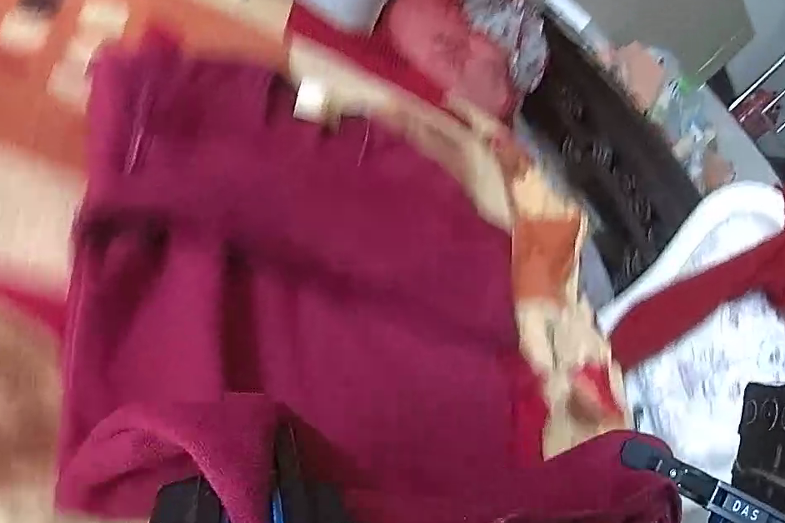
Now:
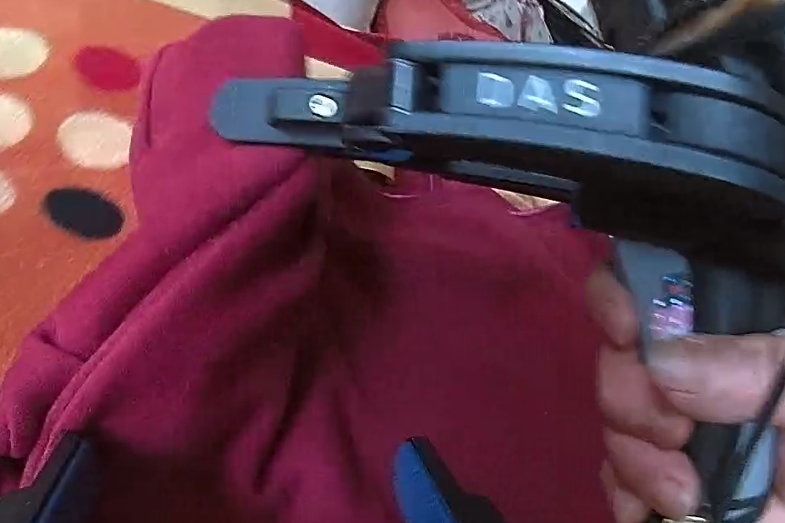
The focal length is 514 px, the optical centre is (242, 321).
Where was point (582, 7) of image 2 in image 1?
[584, 25]
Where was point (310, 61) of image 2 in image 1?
[305, 45]
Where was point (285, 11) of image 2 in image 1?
[293, 8]
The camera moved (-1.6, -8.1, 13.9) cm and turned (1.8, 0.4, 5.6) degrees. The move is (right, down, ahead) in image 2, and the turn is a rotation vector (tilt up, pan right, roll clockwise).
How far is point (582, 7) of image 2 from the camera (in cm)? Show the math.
In image 1: (584, 25)
Lens distortion: too large to triangulate
Estimated depth ≈ 102.3 cm
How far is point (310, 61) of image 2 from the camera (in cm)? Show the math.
In image 1: (305, 45)
Lens distortion: too large to triangulate
Estimated depth ≈ 33.7 cm
